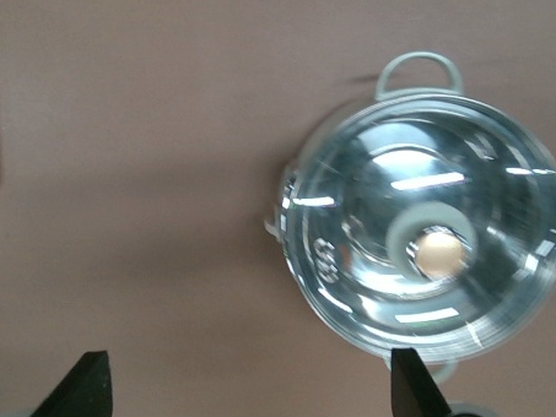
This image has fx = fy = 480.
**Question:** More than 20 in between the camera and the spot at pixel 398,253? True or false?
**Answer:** False.

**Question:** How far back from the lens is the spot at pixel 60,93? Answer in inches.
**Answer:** ~21.2 in.

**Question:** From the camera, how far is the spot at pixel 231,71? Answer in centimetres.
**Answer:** ~51.9 cm.

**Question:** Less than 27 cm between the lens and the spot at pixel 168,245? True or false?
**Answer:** False.

